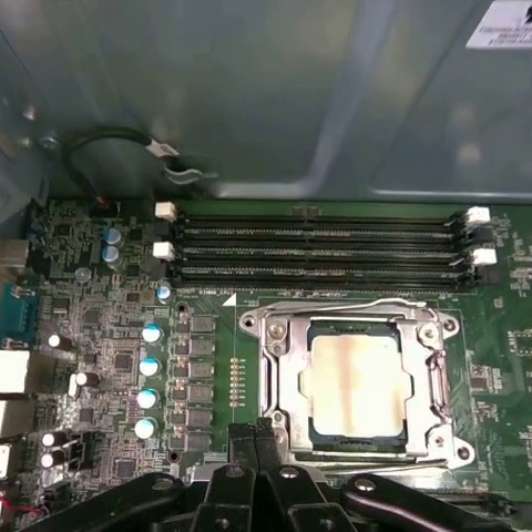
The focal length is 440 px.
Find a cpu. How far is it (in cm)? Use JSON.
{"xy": [361, 386], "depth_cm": 19.1}
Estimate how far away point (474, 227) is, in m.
0.203
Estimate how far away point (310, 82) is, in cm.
14.7
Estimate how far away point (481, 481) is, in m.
0.187
